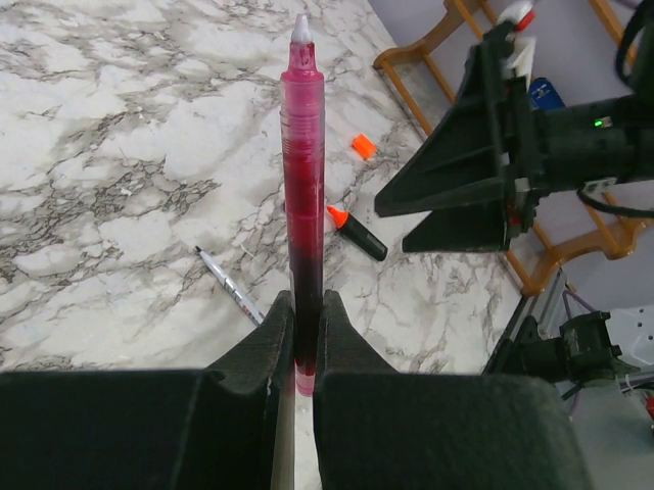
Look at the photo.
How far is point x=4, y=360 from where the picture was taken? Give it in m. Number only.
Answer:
0.253
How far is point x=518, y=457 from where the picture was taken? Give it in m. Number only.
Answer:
0.030
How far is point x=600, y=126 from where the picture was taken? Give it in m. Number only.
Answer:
0.244
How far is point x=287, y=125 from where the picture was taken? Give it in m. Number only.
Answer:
0.087
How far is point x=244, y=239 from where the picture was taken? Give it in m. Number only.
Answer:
0.400
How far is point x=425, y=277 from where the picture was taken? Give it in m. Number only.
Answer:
0.557
